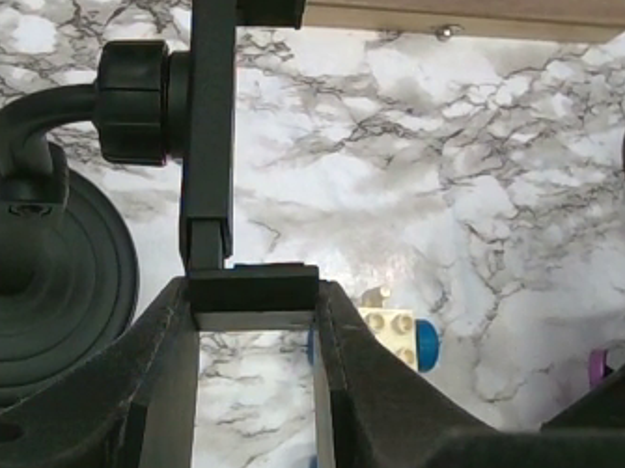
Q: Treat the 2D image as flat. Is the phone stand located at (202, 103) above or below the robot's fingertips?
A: Above.
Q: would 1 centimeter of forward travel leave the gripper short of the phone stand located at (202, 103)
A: Yep.
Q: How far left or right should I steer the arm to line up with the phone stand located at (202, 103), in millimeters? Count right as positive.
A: -10
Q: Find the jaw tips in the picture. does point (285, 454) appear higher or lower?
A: Lower.
